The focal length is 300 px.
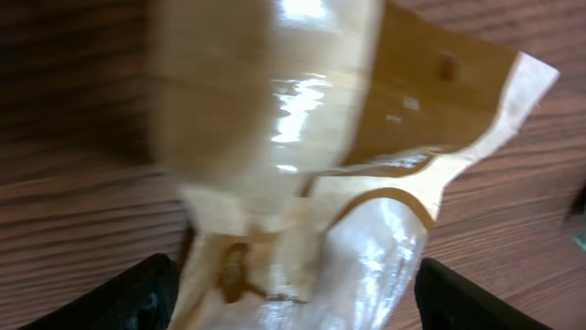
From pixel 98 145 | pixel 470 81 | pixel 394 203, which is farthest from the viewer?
pixel 394 203

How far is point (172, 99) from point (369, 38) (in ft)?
0.25

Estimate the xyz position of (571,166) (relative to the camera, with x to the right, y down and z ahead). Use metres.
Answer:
(0.176, 0.000, 0.186)

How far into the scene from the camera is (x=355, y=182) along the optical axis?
142 millimetres

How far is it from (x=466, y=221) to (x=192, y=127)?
0.556 ft

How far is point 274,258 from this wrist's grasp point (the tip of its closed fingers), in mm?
55

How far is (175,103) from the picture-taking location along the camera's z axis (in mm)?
106

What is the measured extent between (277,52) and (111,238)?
0.335 feet

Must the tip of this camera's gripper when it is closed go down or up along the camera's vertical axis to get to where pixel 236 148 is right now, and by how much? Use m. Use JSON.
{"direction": "up", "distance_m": 0.041}

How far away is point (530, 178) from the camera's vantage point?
7.11 inches

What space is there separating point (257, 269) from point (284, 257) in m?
0.01

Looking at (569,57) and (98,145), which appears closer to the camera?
(98,145)

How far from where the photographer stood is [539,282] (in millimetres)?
251

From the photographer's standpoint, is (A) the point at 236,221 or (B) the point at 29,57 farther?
(A) the point at 236,221

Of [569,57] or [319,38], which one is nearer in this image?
[319,38]

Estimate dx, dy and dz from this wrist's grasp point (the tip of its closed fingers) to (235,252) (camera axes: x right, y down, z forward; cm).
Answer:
(-2.6, 0.7, 4.5)

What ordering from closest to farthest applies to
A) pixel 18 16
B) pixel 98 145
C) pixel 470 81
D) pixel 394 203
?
pixel 18 16 → pixel 98 145 → pixel 470 81 → pixel 394 203

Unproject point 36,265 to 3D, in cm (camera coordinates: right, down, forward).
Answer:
(-10.6, 4.1, 12.1)

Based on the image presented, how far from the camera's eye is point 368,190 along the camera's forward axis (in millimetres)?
146

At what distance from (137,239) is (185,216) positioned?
0.075 feet

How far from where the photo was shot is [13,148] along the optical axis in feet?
0.33

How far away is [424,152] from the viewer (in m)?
0.14

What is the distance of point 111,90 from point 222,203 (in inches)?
2.34

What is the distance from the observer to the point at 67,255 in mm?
122

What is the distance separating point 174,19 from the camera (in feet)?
0.31

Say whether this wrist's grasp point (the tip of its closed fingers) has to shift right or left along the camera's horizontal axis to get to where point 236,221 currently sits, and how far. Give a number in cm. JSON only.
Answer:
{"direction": "left", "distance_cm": 2.5}

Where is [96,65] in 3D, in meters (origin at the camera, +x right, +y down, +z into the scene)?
(-0.063, -0.032, 0.094)
